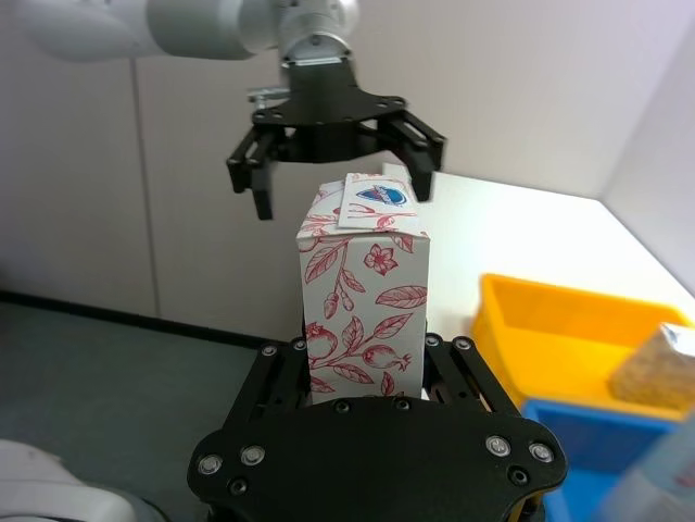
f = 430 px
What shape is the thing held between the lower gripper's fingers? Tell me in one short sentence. It is a tall rectangular box with a folded top.
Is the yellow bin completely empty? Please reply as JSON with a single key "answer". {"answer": "no"}
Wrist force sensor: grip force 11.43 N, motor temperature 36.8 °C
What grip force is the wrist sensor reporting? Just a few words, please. 11.43 N
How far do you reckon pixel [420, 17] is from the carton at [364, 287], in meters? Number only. 0.796
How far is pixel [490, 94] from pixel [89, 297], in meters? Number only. 1.171
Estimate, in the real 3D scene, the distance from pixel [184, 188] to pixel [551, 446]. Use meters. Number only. 0.999
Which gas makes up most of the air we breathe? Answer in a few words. Nitrogen
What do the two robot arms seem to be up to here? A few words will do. Handing over a patterned box
